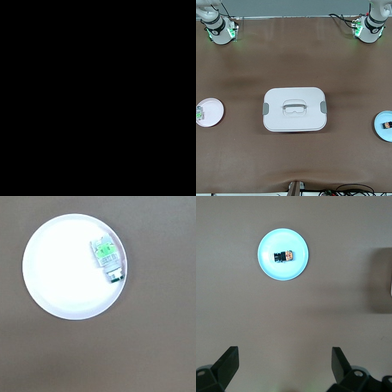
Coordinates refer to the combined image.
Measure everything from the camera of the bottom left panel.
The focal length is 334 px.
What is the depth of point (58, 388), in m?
0.647
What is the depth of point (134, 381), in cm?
64.0
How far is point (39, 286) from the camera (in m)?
0.602
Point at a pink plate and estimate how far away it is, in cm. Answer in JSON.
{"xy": [58, 281], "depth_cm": 60.2}
